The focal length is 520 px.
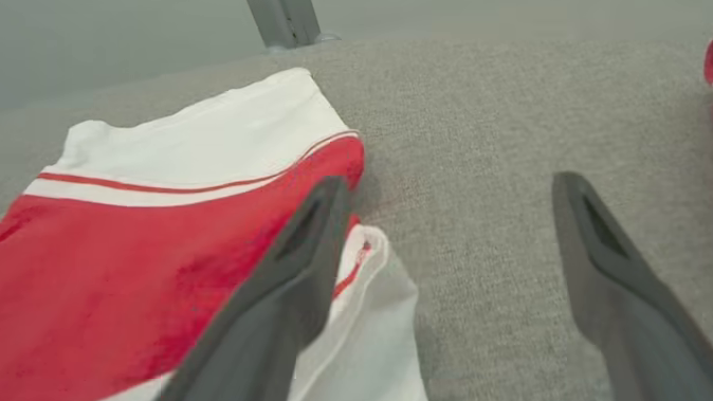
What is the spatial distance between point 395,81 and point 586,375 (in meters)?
0.193

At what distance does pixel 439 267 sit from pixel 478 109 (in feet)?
0.331

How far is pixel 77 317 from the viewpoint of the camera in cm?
20.6

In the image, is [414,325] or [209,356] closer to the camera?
[209,356]

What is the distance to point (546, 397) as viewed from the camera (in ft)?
0.510

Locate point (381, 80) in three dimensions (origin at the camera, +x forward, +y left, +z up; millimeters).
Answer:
(304, -15, 70)

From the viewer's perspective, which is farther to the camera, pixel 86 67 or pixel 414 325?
pixel 86 67

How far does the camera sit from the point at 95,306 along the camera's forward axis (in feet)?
0.681

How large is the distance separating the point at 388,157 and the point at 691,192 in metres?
0.131

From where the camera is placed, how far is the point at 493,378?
163 mm

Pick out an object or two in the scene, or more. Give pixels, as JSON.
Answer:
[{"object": "sleeve", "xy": [357, 362]}]

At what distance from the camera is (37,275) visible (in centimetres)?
23.0

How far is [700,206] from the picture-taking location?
187 millimetres

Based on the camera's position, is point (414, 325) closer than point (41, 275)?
Yes

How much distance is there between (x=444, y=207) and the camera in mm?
216

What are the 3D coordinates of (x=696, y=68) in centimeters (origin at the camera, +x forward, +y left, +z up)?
(24.9, -17.9, 6.9)

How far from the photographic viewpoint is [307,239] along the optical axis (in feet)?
0.302

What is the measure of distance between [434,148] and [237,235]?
0.097 metres
